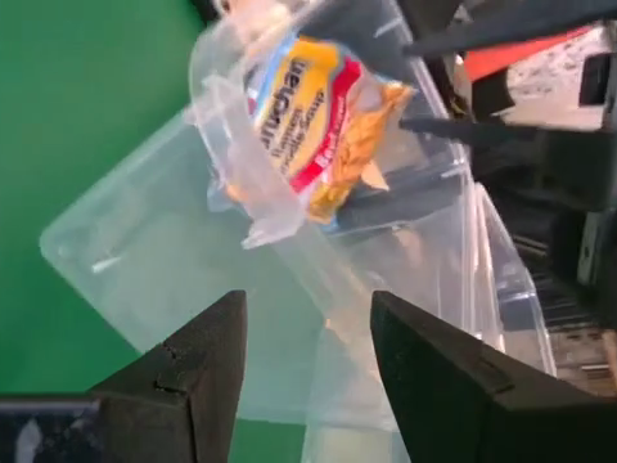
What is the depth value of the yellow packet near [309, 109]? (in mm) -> 284
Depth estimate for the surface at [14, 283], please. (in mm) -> 171
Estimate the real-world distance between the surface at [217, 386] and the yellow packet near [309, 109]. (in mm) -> 239
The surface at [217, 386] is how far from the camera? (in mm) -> 72
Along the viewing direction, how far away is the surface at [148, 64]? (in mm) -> 276
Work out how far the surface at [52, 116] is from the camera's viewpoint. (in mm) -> 208
